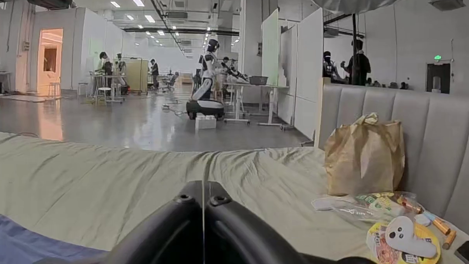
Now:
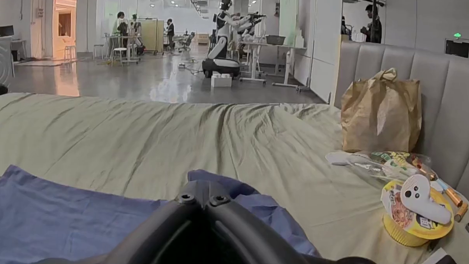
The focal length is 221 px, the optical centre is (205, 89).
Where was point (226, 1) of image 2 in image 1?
[212, 43]
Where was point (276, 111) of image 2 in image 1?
[261, 158]
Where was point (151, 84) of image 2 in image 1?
[135, 125]
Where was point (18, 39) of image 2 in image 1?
[3, 71]
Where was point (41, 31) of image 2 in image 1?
[26, 65]
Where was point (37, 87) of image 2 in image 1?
[21, 124]
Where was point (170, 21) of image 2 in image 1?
[153, 61]
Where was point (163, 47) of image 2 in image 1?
[147, 87]
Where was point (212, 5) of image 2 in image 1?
[195, 45]
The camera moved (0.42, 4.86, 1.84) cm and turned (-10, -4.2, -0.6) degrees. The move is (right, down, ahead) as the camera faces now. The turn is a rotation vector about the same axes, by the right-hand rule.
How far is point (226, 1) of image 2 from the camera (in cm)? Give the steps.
In image 1: (212, 43)
Lens distortion: small
With the camera's turn undone = (212, 43) rotated by (10, 4.2, 0.6) degrees = (230, 1)
Shift in x = 230 − 226 = 4 px, too small to triangulate
Depth ≈ 409.4 cm
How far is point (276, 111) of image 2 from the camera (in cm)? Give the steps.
In image 1: (261, 158)
Lens distortion: small
With the camera's turn undone = (261, 158) rotated by (10, 4.2, 0.6) degrees = (276, 119)
Shift in y = 119 − 111 = 8 px, too small to triangulate
Depth ≈ 97.8 cm
